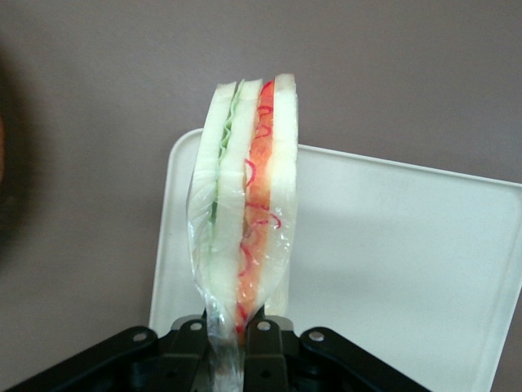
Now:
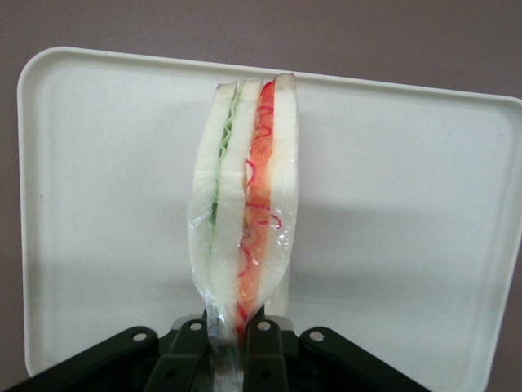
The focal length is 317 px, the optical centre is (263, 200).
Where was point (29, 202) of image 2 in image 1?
[164, 237]
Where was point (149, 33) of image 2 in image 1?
hidden
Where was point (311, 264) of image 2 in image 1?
[367, 292]
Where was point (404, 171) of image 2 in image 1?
[439, 228]
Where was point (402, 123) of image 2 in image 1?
[441, 194]
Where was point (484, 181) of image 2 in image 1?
[494, 239]
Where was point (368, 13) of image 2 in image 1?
[424, 116]
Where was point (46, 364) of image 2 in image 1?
hidden
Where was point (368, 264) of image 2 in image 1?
[407, 294]
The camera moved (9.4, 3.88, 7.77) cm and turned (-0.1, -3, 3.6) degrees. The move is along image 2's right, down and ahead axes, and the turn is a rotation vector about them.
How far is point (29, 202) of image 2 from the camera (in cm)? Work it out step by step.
Match in image 1: (164, 237)
Lens distortion: small
Without the rotation = (164, 237) rotated by (0.1, 3, -3.6) degrees = (184, 241)
Shift in x = 184 - 29 = 155 px
Pixels from centre = 184 - 263 = -79 px
Depth = (focal length * move right - pixels from centre * move ahead) / shift = (317 * 9.4 - (-79) * 7.77) / 155 = (2979.8 - (-613.83)) / 155 = 3593.63 / 155 = 23.2 cm
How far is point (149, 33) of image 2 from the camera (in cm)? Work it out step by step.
Match in image 1: hidden, so can't triangulate
Depth ≈ 22.0 cm
